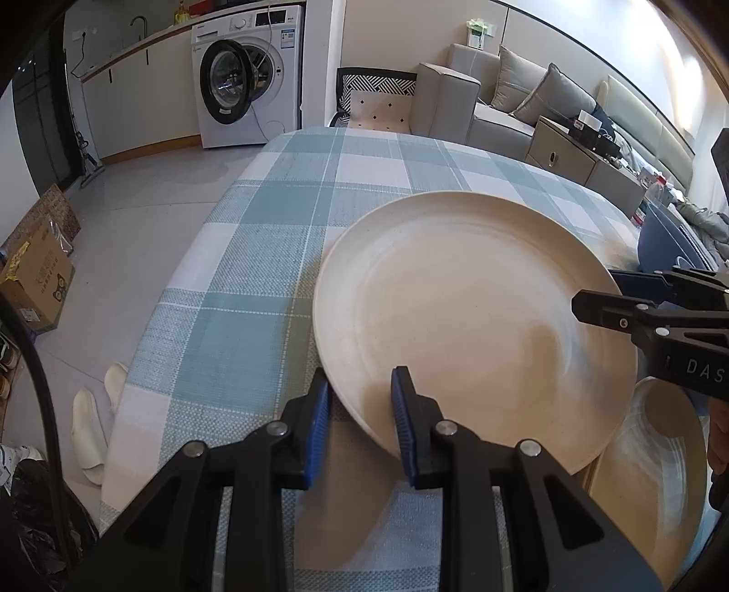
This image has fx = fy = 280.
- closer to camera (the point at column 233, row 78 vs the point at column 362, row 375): The point at column 362, row 375
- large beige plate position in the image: column 474, row 318
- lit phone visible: Nope
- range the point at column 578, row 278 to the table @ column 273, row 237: 0.229m
